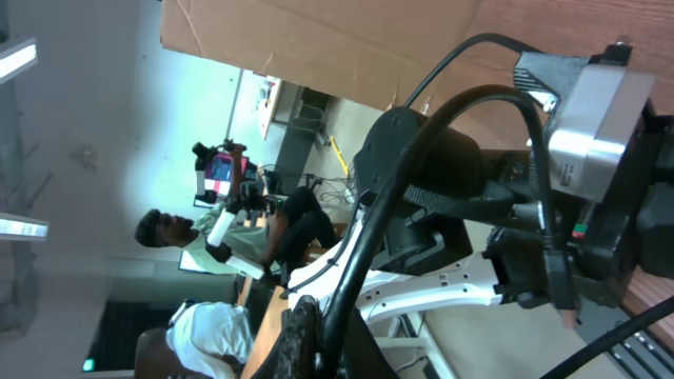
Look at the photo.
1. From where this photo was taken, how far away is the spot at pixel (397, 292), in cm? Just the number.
46.4
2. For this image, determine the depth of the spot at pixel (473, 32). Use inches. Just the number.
31.8
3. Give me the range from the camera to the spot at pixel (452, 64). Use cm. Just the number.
85.7
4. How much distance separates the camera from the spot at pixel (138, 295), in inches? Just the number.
194.8
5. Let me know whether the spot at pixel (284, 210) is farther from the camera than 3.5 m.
No.
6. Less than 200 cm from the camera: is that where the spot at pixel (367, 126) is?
No.
